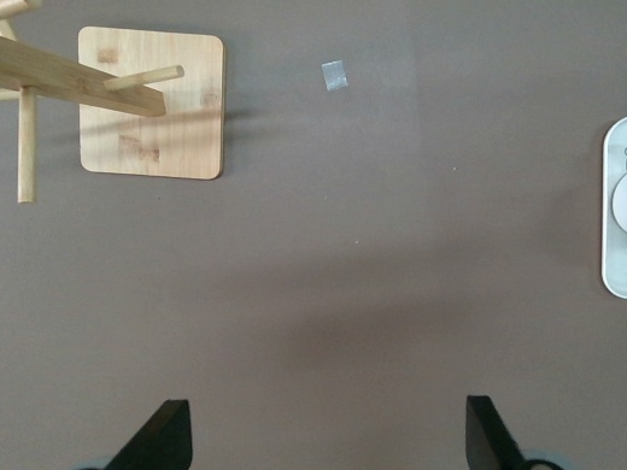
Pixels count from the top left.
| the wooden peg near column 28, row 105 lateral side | left |
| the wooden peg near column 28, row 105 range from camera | 12 inches |
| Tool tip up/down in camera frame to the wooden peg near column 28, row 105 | up |
